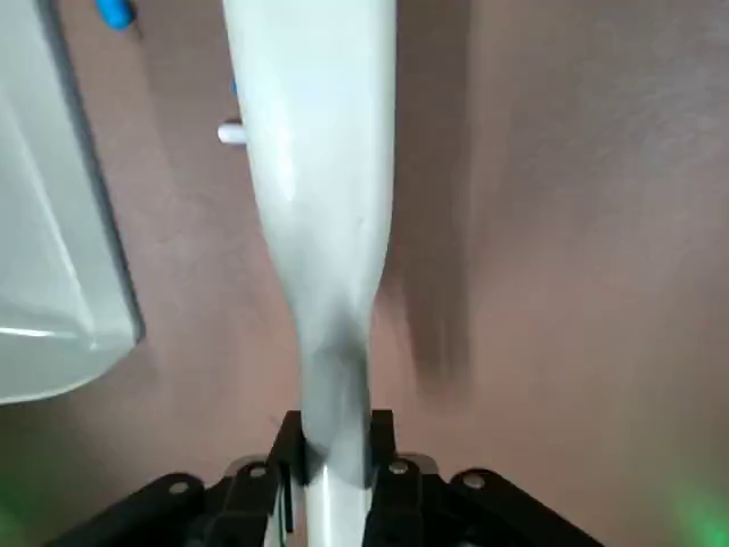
Is it the case that the brush at column 313, row 171 is closer to the camera than pixel column 278, row 388? Return JSON.
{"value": true}
For this image, determine the depth of pixel column 99, row 103. Answer in centimetres. Return JSON.
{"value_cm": 15.6}
Who is nearer to the camera, pixel column 496, row 157 or pixel column 542, row 315? Return JSON.
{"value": "pixel column 496, row 157"}
What is the direct line distance between pixel column 416, row 486 and the brush at column 313, row 171? Answer in centimetres. Return JSON.
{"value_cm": 8.0}
